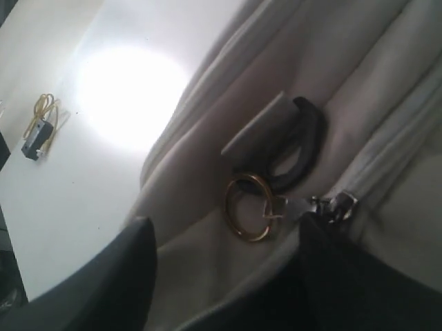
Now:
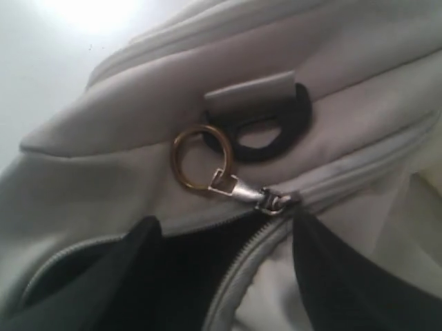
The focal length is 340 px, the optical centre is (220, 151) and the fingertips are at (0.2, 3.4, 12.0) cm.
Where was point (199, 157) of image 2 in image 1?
[248, 208]
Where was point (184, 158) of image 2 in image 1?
[237, 215]
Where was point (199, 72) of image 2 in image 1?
[210, 136]
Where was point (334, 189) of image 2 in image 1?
[382, 169]
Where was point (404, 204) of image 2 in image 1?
out of view
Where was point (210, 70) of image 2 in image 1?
[218, 130]
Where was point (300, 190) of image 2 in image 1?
[347, 188]
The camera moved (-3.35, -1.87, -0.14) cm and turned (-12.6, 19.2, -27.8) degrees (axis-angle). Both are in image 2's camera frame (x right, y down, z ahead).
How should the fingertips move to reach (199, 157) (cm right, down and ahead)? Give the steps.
Match in image 1: (248, 208)
Lens distortion: small
Without the rotation = (248, 208) rotated by (12.6, -19.2, 27.8) degrees = (124, 114)
Disparity in x = 124 - 199 = -75 px
Pixels from centre = 124 - 220 = -96 px
Depth = (focal length × move right - pixels from centre × move ahead) / disparity = (340 × (-3.35) - (-96) × (-0.14)) / (-75) = (-1139 - 13.44) / (-75) = -1152.44 / (-75) = 15.4 cm
Right of the camera = (x - centre x) × depth / focal length = (199 - 220) × 15.4 / 340 = -1.0 cm
Down from the camera = (y - centre y) × depth / focal length = (157 - 151) × 15.4 / 340 = 0.3 cm
From the fingertips = (right, down, depth) - fingertips = (-1.0, 0.3, 15.4) - (0.2, 3.4, 12.0) = (-1.2, -3.1, 3.4) cm
If I closed now, would that point be between the fingertips? no
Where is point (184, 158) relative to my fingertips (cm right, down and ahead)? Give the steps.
Match in image 1: (237, 215)
Lens distortion: small
Without the rotation = (237, 215) rotated by (12.6, -19.2, 27.8) degrees = (110, 115)
Disparity in x = 110 - 184 = -74 px
Pixels from centre = 110 - 220 = -110 px
Depth = (focal length × move right - pixels from centre × move ahead) / disparity = (340 × (-3.35) - (-110) × (-0.14)) / (-74) = (-1139 - 15.4) / (-74) = -1154.4 / (-74) = 15.6 cm
Right of the camera = (x - centre x) × depth / focal length = (184 - 220) × 15.6 / 340 = -1.7 cm
Down from the camera = (y - centre y) × depth / focal length = (158 - 151) × 15.6 / 340 = 0.3 cm
From the fingertips = (right, down, depth) - fingertips = (-1.7, 0.3, 15.6) - (0.2, 3.4, 12.0) = (-1.9, -3.1, 3.6) cm
If I closed now, would that point be between the fingertips? no
